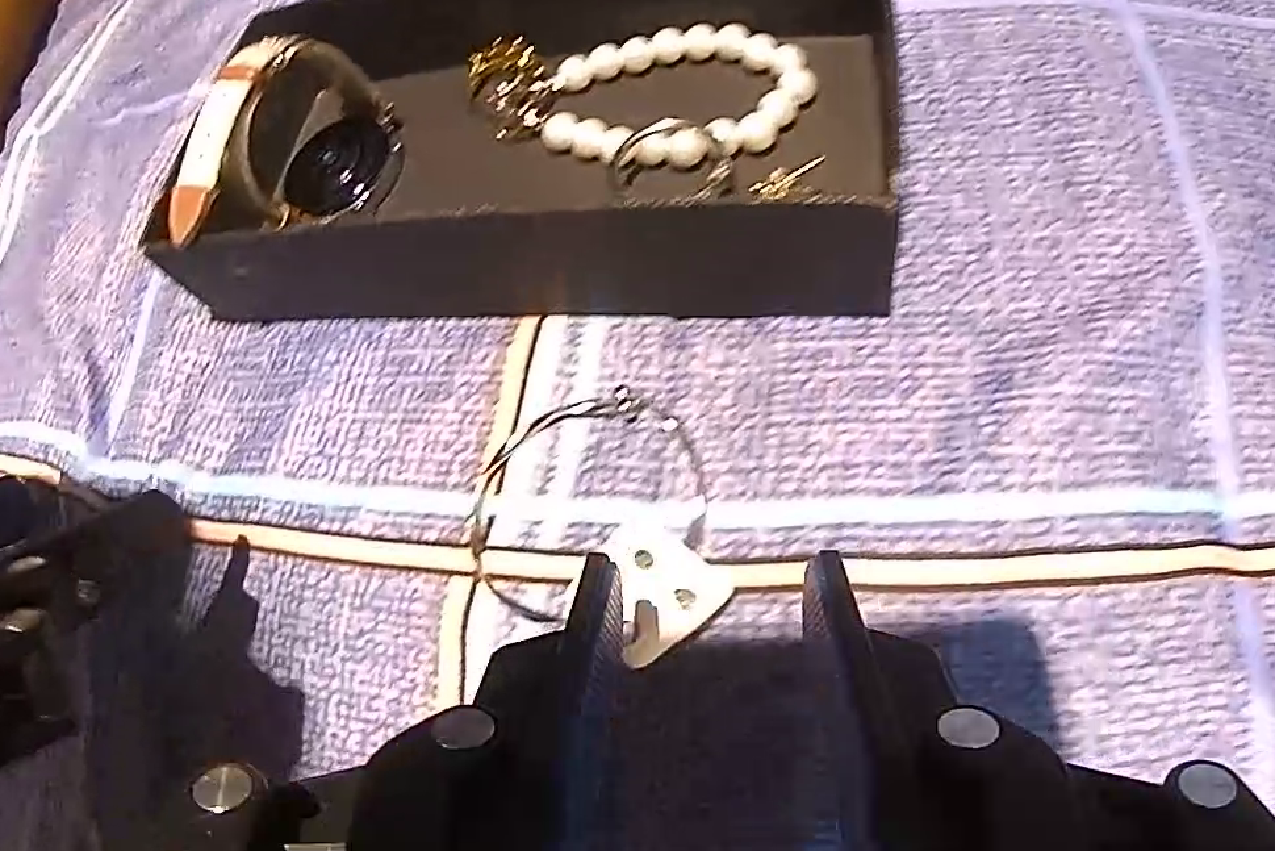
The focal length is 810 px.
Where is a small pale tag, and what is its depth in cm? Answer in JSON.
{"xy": [677, 593], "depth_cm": 15.7}
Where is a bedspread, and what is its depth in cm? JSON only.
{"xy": [1224, 433], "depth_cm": 15.1}
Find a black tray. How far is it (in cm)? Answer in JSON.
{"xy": [480, 230], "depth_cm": 16.5}
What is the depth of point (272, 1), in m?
0.285
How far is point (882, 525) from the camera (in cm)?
15.8
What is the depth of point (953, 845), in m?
0.067
